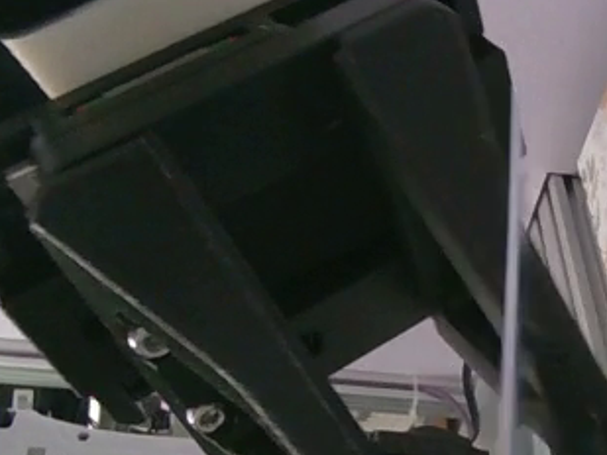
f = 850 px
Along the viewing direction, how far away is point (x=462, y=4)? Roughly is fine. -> It's 0.16 m away.
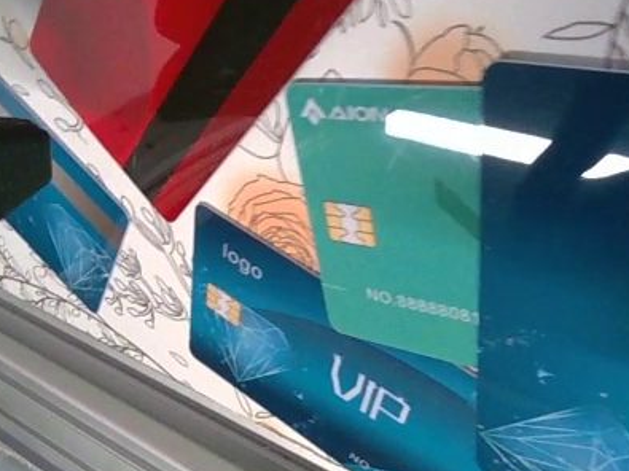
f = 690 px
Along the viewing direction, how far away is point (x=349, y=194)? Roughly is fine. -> It's 0.13 m away.
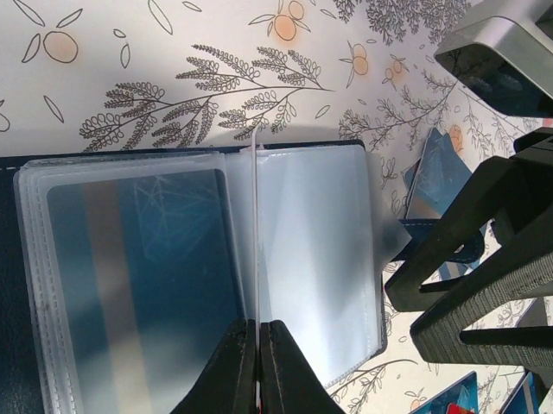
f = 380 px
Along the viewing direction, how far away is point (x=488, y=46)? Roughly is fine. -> It's 0.13 m away.
